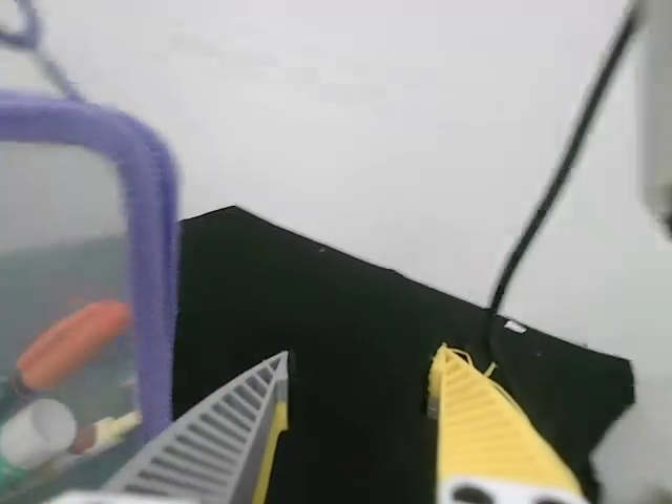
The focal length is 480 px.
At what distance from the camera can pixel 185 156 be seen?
0.869 metres

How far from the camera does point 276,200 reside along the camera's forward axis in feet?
2.594

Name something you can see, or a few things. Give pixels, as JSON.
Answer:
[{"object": "orange pen", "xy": [74, 342]}, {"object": "black cable", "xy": [545, 210]}, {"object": "pouch", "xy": [153, 231]}]
